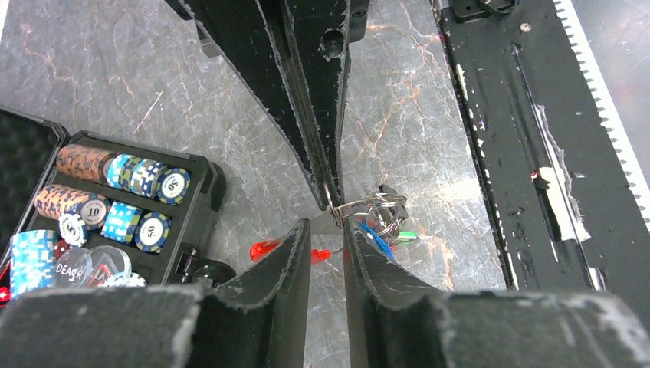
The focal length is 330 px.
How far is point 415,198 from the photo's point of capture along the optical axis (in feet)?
1.103

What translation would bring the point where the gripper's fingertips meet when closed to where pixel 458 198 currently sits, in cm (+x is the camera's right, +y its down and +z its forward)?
(12.9, -0.6, 17.8)

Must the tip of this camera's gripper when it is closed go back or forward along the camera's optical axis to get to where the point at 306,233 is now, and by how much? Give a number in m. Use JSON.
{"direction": "back", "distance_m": 0.022}

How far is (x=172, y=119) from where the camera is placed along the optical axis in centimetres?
43.7

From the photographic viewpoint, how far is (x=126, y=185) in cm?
34.7

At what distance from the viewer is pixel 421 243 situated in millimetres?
324

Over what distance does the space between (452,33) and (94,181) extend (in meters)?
0.435

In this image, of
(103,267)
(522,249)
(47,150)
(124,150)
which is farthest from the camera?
(47,150)

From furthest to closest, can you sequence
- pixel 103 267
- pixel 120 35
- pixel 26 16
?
1. pixel 26 16
2. pixel 120 35
3. pixel 103 267

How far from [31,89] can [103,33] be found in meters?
0.145

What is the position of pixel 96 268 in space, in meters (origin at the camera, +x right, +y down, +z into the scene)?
(-0.230, 0.082, 0.323)

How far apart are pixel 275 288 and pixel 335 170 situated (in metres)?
0.072

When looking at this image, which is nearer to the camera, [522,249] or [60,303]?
[60,303]

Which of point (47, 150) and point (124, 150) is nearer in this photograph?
point (124, 150)

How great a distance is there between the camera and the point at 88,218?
35.7 centimetres

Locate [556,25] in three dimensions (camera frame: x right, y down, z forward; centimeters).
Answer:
(24.0, -16.9, 34.7)

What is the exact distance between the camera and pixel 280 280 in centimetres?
8.2

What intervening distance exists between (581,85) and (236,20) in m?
0.362

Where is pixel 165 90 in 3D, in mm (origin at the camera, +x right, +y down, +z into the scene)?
(-227, -131, 454)

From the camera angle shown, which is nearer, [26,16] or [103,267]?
[103,267]

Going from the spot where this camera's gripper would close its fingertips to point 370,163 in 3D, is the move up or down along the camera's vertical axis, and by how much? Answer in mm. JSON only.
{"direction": "up", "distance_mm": 42}

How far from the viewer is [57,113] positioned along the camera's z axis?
0.493m

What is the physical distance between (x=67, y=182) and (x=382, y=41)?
40.6cm

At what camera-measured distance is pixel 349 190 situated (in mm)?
355

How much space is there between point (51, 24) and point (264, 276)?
2.349 ft

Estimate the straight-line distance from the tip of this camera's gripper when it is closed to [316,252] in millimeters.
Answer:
196

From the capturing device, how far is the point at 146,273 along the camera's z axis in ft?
1.073
